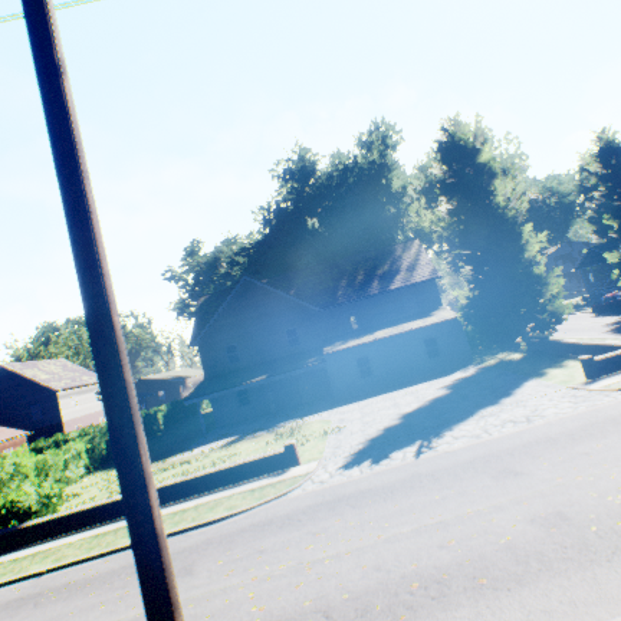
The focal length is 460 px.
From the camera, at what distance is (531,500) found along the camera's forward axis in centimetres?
933

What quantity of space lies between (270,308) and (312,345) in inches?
182

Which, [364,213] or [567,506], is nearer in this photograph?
[567,506]

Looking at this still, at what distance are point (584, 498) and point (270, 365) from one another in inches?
1134

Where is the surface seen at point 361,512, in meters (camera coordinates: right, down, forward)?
(1.34, 4.92, 11.68)

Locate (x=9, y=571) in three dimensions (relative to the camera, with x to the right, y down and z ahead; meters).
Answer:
(-9.05, 7.89, 16.13)

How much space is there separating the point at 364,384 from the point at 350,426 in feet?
32.9

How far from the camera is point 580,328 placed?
1308 inches

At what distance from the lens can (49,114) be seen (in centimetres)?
362

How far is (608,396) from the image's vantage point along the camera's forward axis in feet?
47.2

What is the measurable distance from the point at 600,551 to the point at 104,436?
3484 centimetres

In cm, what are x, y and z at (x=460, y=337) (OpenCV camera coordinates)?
(1089, 185, 3215)

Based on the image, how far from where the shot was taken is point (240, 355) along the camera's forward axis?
127 ft

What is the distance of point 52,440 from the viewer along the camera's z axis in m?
52.6

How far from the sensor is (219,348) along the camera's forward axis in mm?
38953

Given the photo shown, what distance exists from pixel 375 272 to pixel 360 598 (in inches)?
1315

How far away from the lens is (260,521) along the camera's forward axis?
44.1 ft

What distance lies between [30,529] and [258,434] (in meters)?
12.2

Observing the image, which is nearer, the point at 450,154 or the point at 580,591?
the point at 580,591

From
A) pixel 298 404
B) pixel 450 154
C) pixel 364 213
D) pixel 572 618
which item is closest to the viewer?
pixel 572 618

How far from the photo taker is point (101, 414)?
62.9 metres

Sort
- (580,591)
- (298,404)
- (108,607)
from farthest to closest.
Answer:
(298,404), (108,607), (580,591)

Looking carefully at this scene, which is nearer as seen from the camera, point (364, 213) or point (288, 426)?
point (288, 426)
